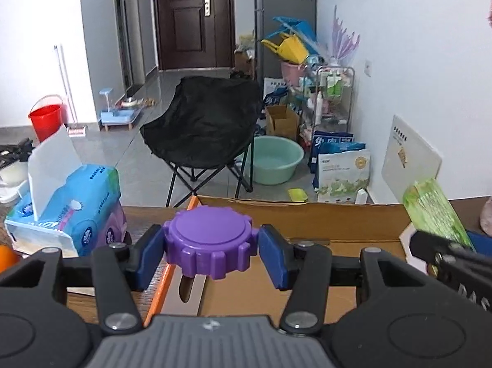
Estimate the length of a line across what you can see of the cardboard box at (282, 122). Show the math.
True size ~ 22.4 cm
Edge pixels: (267, 122), (299, 122)
Size in pixels = 299 - 267 = 32 px
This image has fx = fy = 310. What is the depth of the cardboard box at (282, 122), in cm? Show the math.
Distance = focal length * true size / size in pixels = 310 * 22.4 / 32 = 217.0 cm
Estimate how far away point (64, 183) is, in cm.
33.1
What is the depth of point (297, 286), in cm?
7.6
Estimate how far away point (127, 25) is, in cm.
339.9
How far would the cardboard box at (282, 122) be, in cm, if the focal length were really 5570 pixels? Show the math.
Distance = focal length * true size / size in pixels = 5570 * 22.4 / 32 = 3899.0 cm
